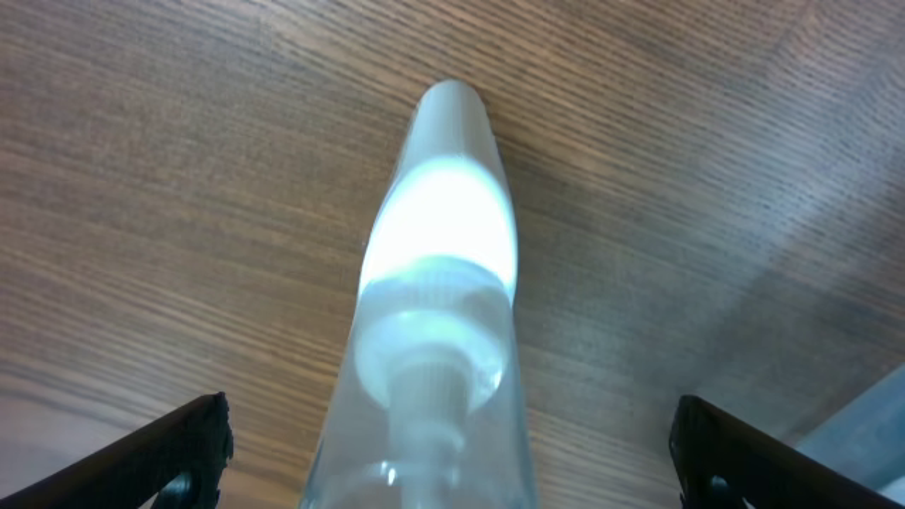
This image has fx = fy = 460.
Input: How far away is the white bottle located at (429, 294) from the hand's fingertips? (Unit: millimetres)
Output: 34
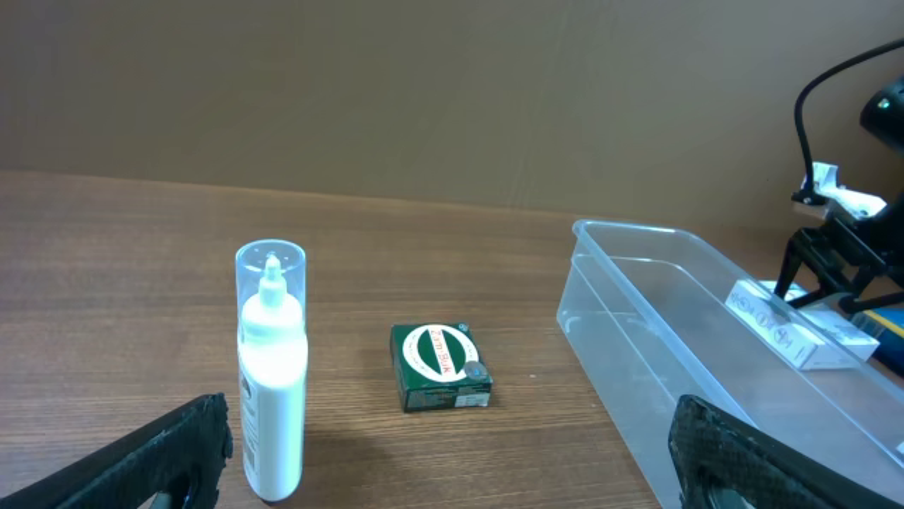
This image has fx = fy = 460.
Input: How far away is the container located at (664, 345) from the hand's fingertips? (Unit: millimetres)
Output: 223
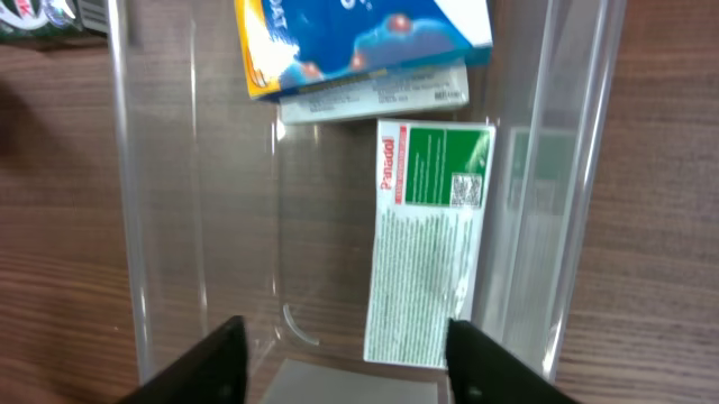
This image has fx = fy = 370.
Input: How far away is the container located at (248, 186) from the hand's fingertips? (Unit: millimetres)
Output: 143
